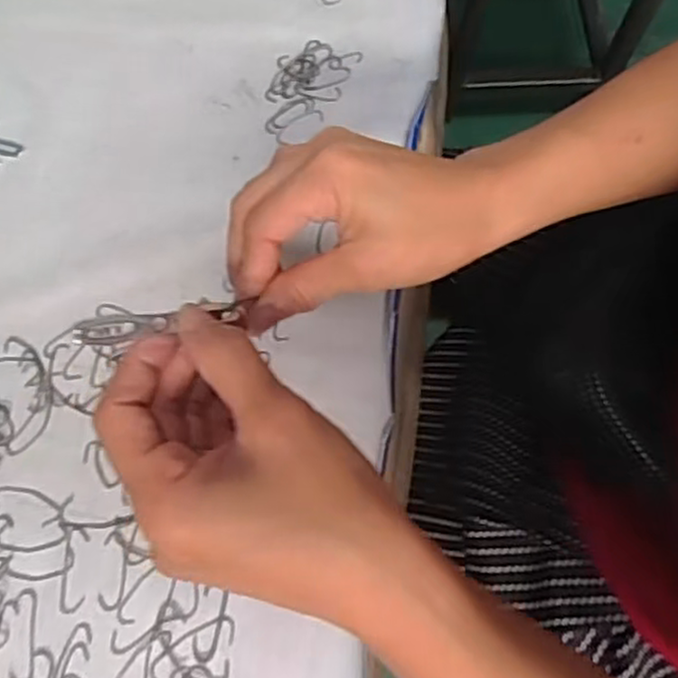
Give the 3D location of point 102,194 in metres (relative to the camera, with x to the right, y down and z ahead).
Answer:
(-0.160, -0.100, 0.454)

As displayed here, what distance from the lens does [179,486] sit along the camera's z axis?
23.1cm

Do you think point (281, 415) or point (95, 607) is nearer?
point (281, 415)

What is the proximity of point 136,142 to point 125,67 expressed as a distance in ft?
0.198

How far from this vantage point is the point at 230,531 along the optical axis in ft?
0.749

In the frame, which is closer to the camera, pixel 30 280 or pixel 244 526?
pixel 244 526

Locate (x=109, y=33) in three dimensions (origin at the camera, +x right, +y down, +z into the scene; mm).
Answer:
(-169, -225, 466)

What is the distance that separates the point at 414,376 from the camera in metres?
0.477

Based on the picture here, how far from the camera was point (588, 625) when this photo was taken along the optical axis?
455 mm

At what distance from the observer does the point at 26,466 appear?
43.1 centimetres

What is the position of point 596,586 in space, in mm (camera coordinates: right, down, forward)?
(145, 129, 455)

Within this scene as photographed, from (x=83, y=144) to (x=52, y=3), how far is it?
12.7 cm

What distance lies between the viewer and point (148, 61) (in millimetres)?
463

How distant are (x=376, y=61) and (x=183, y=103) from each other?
14.2 cm

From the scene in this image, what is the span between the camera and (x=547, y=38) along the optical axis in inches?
48.83

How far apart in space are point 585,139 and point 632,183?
0.108 ft

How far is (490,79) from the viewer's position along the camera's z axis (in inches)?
46.19

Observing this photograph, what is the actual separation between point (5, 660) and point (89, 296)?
193 millimetres

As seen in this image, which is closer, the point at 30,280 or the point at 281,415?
the point at 281,415

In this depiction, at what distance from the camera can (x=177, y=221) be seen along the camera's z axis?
0.452m

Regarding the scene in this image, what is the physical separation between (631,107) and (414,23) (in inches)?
8.99
